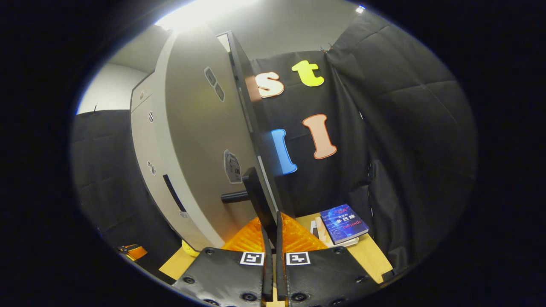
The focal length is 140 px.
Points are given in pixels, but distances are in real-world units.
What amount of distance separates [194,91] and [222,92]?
85 millimetres

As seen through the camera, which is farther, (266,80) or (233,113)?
(266,80)

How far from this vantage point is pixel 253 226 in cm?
10.7

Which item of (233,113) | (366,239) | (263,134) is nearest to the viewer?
(233,113)

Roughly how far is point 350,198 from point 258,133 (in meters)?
0.900

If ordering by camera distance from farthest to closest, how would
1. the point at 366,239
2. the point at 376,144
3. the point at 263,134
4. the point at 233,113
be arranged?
the point at 376,144 → the point at 366,239 → the point at 263,134 → the point at 233,113

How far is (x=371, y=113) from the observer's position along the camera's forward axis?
637 mm

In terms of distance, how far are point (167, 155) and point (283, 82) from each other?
3.029ft

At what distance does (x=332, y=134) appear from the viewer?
0.825 metres

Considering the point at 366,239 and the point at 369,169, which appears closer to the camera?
the point at 366,239

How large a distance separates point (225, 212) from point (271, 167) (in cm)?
23.3

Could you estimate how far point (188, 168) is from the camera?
0.081 metres

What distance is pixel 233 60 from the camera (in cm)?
25.8

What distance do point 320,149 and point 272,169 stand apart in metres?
0.578

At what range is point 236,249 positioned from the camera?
2.85 inches

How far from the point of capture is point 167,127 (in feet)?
0.216

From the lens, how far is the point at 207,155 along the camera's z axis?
0.110 m

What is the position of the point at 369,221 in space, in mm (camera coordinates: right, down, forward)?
(722, 558, 759)

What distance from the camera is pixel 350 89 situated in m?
0.723

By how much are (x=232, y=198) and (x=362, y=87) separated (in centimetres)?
91.0

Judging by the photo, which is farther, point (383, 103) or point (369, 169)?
point (369, 169)

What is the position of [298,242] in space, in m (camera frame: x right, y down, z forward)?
(0.017, 0.070, 0.081)

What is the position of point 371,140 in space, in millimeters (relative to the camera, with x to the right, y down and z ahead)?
(629, -117, 728)
